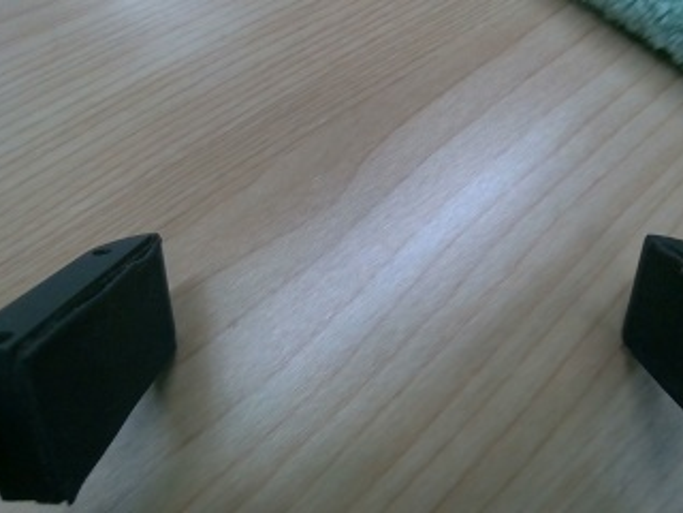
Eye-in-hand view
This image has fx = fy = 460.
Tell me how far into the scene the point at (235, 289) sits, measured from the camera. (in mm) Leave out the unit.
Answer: 100
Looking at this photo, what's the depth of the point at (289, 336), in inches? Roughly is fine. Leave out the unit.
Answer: 4
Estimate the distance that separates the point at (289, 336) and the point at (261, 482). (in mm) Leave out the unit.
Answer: 27
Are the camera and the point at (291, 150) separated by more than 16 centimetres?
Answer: No.
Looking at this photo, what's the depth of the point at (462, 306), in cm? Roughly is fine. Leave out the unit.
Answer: 10
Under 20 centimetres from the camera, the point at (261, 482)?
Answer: Yes.
